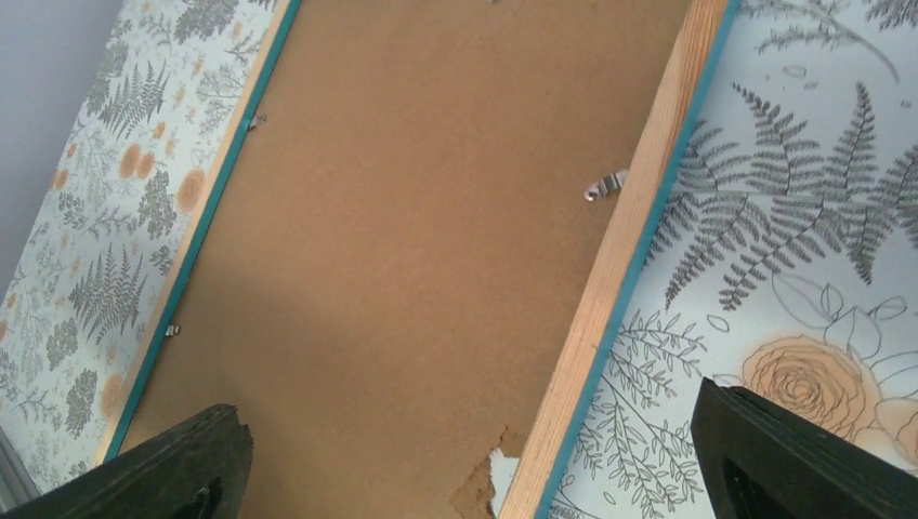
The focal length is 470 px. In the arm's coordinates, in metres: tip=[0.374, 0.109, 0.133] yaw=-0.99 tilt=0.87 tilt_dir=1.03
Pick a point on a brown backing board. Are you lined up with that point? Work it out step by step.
Brown backing board: at (383, 291)
Going straight down, the gripper lands at: (609, 421)
Error right in the picture ≈ -0.120 m
Error up in the picture ≈ 0.072 m
Picture right, in the arm's axes = (cos(yaw), sin(yaw)) = (cos(-0.99), sin(-0.99)) = (0.549, -0.836)
Picture up, in the arm's axes = (-sin(yaw), cos(yaw)) = (0.836, 0.549)
Move = error right * picture right + error up * picture up = -0.120 * (0.549, -0.836) + 0.072 * (0.836, 0.549) = (-0.006, 0.140) m
Goal = tip + move = (0.374, 0.109) + (-0.006, 0.140) = (0.368, 0.249) m
Length of the move = sqrt((-0.006)^2 + 0.140^2) = 0.140 m
Lined up (within 0.02 m)? 0.140 >= 0.02, so no
